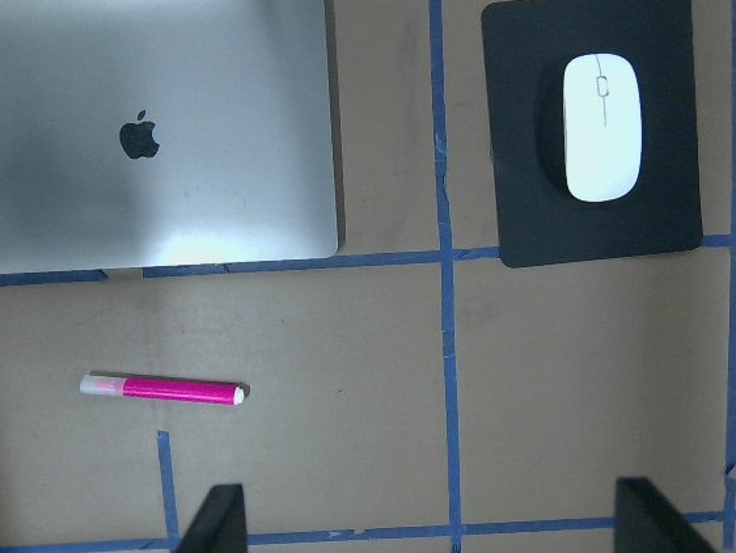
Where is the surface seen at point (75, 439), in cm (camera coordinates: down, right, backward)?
(14.0, -25.2, -52.9)

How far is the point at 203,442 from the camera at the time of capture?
526 mm

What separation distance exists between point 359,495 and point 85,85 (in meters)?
0.406

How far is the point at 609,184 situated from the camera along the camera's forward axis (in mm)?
465

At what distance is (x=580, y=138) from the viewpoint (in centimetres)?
45.7

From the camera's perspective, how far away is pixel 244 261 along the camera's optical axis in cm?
49.8

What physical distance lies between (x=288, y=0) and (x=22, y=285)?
0.319m

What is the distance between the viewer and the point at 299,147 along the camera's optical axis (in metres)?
0.484

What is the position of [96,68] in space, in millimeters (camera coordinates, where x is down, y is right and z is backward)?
(-164, -214, -481)

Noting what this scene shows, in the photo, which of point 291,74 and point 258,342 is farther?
point 258,342

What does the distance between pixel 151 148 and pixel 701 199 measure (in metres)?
0.447

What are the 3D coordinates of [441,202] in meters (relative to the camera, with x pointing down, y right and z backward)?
(-0.060, 0.060, -0.492)

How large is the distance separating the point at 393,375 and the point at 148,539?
0.262 metres

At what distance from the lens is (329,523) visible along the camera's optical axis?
20.93 inches

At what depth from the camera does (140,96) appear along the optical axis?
0.483 meters

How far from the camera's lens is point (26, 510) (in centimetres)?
54.0

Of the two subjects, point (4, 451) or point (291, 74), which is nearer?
point (291, 74)

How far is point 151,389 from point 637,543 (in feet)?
1.483

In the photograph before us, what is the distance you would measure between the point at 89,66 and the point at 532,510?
51.9 centimetres

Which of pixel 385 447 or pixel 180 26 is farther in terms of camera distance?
pixel 385 447

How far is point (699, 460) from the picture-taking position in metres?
0.514
